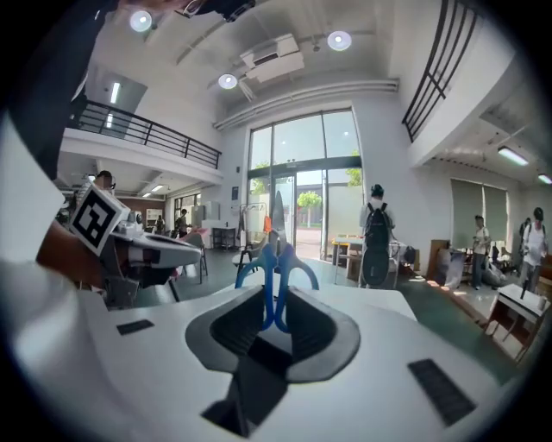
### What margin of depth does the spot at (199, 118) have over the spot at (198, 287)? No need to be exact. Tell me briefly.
The spot at (199, 118) is 1.5 m farther back.

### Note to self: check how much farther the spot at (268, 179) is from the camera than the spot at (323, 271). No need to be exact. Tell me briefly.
Just about 1.3 m.

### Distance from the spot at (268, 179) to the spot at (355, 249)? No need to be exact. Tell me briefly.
That's roughly 3.1 m.

